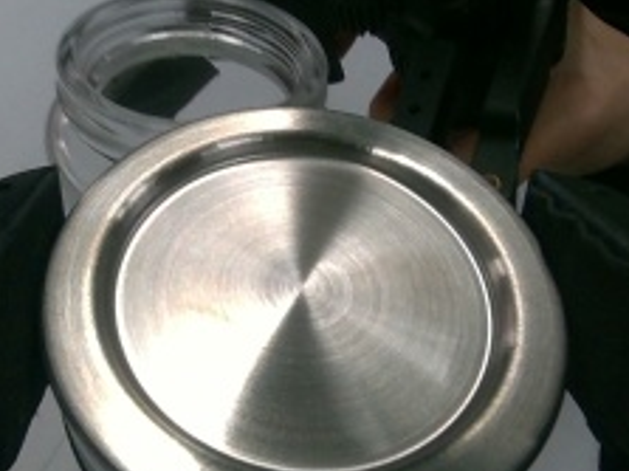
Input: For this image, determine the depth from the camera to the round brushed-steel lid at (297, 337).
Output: Roughly 7.9 cm.
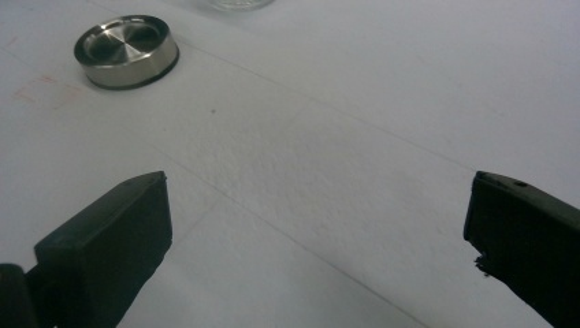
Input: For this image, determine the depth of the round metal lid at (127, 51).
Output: Roughly 22.0 cm.
